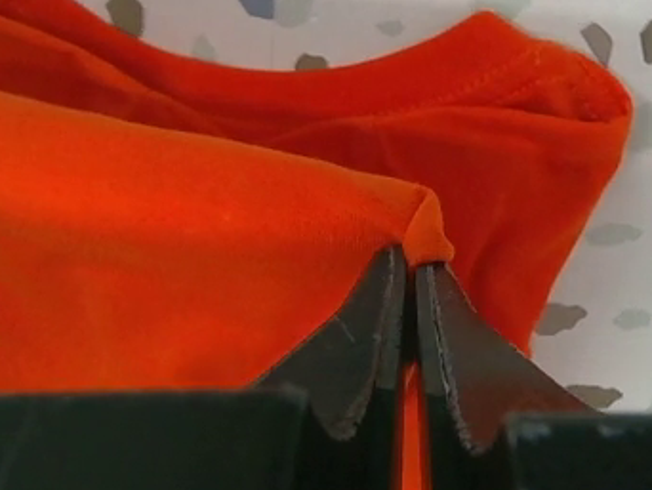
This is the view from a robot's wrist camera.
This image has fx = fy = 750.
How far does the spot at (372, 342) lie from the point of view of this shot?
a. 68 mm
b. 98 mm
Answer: b
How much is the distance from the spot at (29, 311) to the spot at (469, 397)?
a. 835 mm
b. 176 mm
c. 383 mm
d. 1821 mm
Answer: b
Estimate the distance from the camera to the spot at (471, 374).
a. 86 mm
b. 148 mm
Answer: a
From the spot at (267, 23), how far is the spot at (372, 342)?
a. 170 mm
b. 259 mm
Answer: a
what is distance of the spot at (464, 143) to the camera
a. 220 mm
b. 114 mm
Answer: a
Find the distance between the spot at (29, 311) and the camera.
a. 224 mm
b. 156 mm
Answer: a
